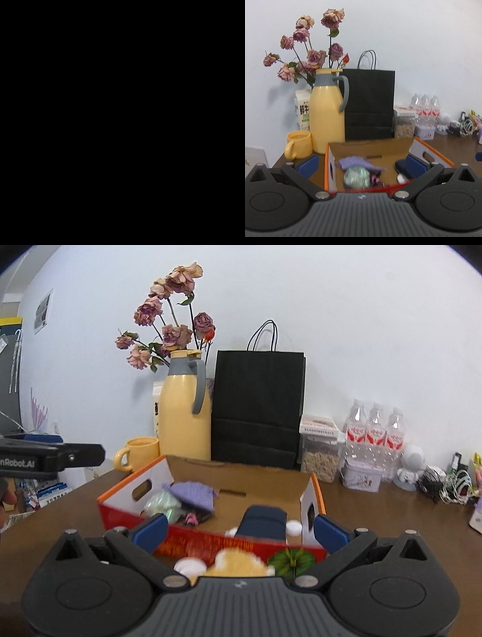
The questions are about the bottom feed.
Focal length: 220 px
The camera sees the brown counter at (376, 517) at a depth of 40.9 centimeters.
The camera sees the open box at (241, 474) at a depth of 46.3 centimeters.
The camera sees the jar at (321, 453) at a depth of 54.7 centimeters.
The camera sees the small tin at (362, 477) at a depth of 51.7 centimeters.
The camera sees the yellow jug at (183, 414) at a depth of 50.5 centimeters.
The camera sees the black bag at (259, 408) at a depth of 58.6 centimeters.
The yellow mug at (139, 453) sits 53.3 centimeters from the camera.
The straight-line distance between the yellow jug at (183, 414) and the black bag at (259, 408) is 20.3 centimeters.
